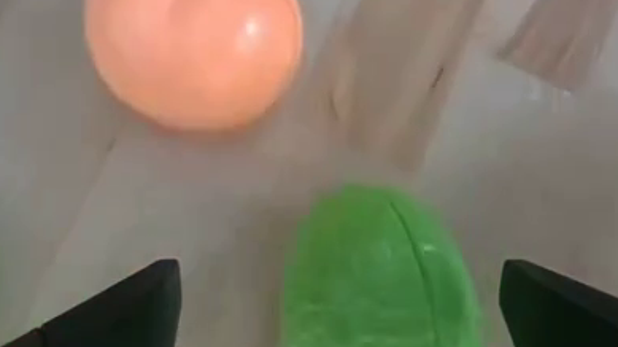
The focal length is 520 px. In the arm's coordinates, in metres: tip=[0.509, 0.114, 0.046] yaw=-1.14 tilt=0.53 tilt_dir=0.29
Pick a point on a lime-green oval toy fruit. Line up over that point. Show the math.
Lime-green oval toy fruit: pixel (382, 327)
Where the gripper would land: (350, 285)
Gap right in the image ~ 0.007 m
Gap up in the image ~ -0.009 m
Image right, in the arm's axes = (cos(yaw), sin(yaw)) = (cos(-1.14), sin(-1.14)) = (0.418, -0.909)
Image up, in the arm's axes = (-sin(yaw), cos(yaw)) = (0.909, 0.418)
Move = gap right * image right + gap up * image up = 0.007 * (0.418, -0.909) + (-0.009) * (0.909, 0.418) = (-0.005, -0.010) m
Target = tip + move = (0.509, 0.114) + (-0.005, -0.010) = (0.504, 0.104) m
Distance to move = sqrt((-0.005)**2 + (-0.010)**2) = 0.011 m
Already lined up (within 0.02 m)? 0.011 < 0.02, so yes
